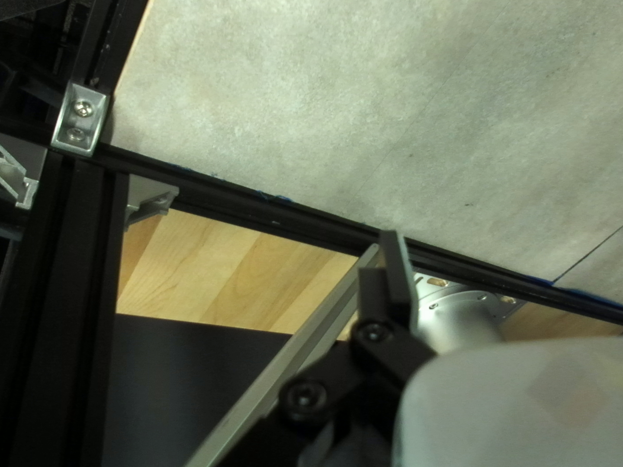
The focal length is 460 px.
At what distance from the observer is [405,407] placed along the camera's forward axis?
0.244 ft

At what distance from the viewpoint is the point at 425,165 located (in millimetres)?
335

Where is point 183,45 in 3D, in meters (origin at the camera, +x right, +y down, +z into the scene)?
(-0.064, -0.095, 0.237)

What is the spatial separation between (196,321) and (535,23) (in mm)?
343

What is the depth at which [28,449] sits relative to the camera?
145 millimetres

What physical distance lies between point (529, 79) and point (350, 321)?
20.3 cm

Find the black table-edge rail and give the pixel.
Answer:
[270,203]

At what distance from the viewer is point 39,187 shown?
0.221 meters

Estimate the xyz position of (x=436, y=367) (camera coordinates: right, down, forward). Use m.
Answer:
(0.021, 0.023, 0.077)

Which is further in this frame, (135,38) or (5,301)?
(135,38)

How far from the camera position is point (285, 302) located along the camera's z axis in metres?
0.424

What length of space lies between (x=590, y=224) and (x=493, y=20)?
27.1 centimetres

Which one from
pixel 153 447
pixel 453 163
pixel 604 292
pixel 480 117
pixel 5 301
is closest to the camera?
pixel 5 301

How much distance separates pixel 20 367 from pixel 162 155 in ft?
0.488

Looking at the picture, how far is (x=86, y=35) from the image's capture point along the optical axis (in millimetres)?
227

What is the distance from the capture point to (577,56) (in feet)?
0.971

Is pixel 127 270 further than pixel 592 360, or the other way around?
pixel 127 270

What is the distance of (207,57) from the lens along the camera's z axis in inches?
9.61
